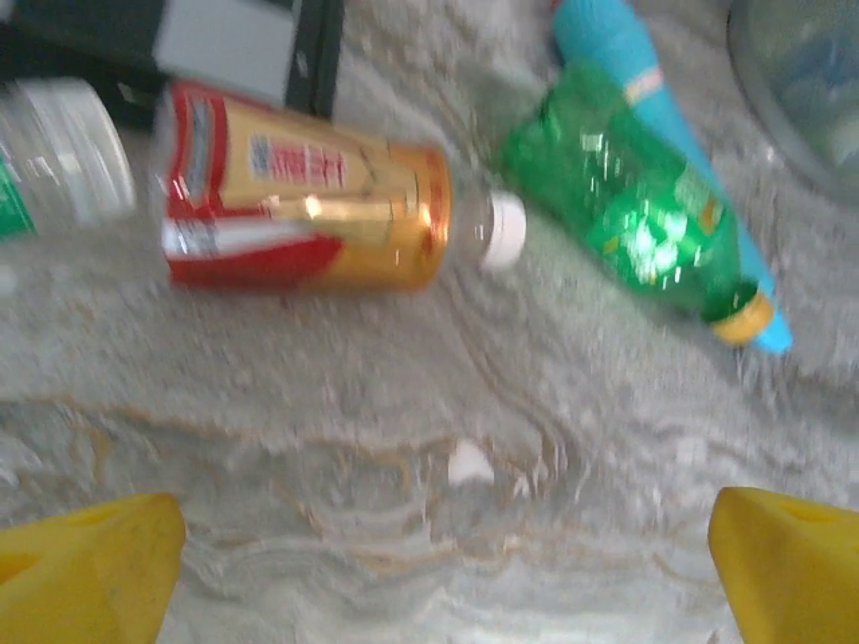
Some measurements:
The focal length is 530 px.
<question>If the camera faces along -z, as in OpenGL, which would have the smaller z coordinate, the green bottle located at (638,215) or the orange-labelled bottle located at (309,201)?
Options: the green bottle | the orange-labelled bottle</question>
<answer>the green bottle</answer>
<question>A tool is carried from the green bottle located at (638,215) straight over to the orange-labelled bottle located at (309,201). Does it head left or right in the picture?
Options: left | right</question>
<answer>left</answer>
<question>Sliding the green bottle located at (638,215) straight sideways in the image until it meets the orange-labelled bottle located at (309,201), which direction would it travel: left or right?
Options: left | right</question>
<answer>left</answer>
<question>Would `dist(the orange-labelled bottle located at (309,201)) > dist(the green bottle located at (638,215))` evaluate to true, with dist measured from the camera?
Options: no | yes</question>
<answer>no</answer>
